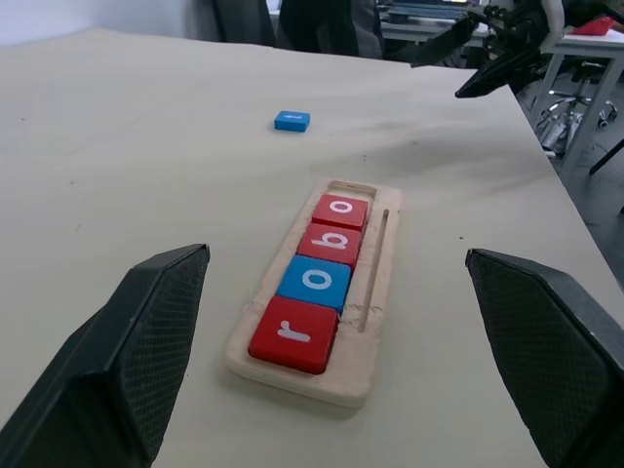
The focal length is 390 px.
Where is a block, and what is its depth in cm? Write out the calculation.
Location: (293, 336)
Edge pixels: (259, 323), (331, 344)
Size in pixels = sqrt((331 - 259)**2 + (344 - 323)**2) = 75 px
True size ~ 3.3 cm
Depth = focal length * true size / size in pixels = 390 * 3.3 / 75 = 17.2 cm
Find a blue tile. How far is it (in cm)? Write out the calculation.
Location: (313, 280)
Edge pixels: (286, 272), (346, 290)
Size in pixels = sqrt((346 - 286)**2 + (290 - 272)**2) = 63 px
True size ~ 3.3 cm
Depth = focal length * true size / size in pixels = 390 * 3.3 / 63 = 20.4 cm
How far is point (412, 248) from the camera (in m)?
0.25
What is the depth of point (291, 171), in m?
0.33
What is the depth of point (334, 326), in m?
0.18
